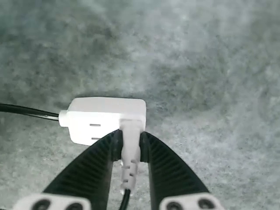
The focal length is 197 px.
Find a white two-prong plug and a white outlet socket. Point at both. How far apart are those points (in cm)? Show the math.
White two-prong plug: at (130, 133), depth ~ 12.0 cm
White outlet socket: at (104, 117), depth ~ 12.5 cm
Offset in the image plane ~ 1.9 cm
Depth offset = 12.5 - 12.0 = 0.5 cm
Distance = sqrt(offset in the image plane**2 + depth offset**2) = sqrt(1.9**2 + 0.5**2) = 2.0 cm
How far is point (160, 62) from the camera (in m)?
0.118
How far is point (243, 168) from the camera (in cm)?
16.7
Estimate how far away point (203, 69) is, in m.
0.119
